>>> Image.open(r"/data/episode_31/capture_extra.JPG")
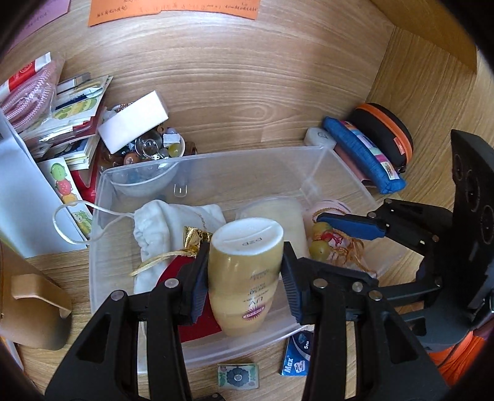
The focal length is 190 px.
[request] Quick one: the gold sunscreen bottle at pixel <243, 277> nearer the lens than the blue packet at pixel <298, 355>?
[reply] yep
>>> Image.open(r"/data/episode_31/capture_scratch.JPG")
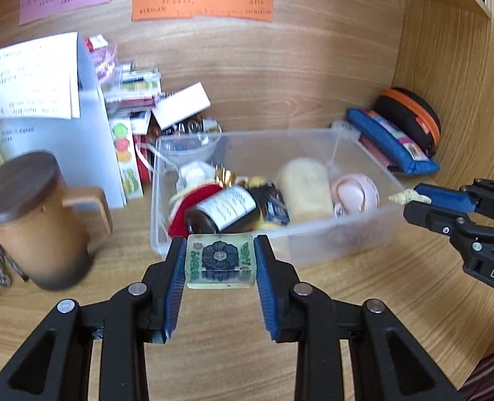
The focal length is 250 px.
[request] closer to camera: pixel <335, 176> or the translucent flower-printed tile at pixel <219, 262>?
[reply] The translucent flower-printed tile at pixel <219, 262> is in front.
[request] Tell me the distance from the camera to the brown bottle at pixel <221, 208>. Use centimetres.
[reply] About 18.4 cm from the camera.
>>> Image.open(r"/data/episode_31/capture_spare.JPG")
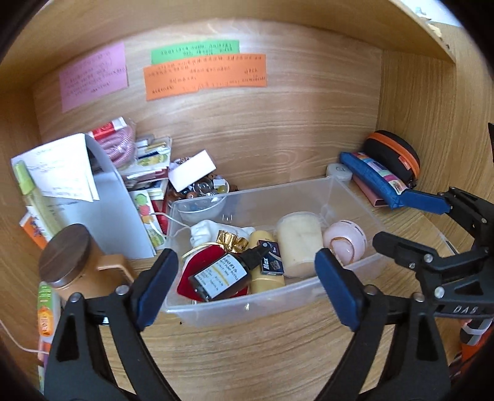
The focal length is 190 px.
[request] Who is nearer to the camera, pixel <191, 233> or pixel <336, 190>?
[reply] The nearer one is pixel <191, 233>.
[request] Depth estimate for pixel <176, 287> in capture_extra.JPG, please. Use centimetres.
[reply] Close to 7.0 cm.
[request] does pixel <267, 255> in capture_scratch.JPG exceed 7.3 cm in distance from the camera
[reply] yep
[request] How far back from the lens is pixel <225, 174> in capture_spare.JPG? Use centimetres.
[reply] Somewhere near 36.8 cm.
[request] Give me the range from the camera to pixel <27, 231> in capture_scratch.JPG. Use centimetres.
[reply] Approximately 12.5 cm.
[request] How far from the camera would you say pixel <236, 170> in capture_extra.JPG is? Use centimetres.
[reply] Pixel <236, 170> in capture_extra.JPG sits about 19.6 cm away.
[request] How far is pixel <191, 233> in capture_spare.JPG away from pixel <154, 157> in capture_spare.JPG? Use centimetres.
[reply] Just about 11.6 cm.
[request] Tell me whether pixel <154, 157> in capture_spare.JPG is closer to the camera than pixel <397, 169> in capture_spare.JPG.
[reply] yep
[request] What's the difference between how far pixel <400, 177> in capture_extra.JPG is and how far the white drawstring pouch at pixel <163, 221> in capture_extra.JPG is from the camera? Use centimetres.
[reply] 15.8 cm farther.
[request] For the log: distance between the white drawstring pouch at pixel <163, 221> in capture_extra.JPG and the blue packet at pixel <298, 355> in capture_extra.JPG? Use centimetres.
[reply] About 16.6 cm apart.
